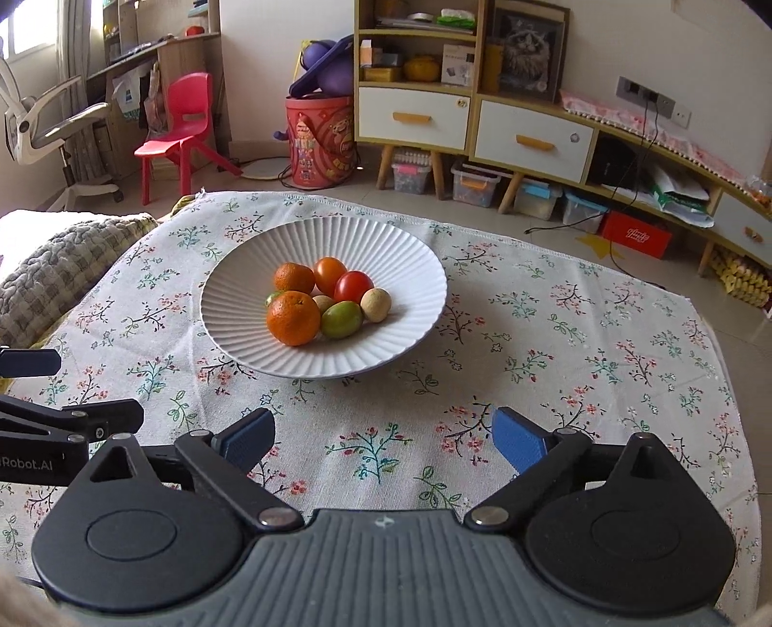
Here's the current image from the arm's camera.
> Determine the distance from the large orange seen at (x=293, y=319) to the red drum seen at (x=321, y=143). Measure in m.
They're about 1.11 m apart.
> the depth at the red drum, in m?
1.14 m or so.
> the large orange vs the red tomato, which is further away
It's the red tomato.
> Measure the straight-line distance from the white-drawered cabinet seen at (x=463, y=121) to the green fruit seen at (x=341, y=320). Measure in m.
Approximately 0.97 m.
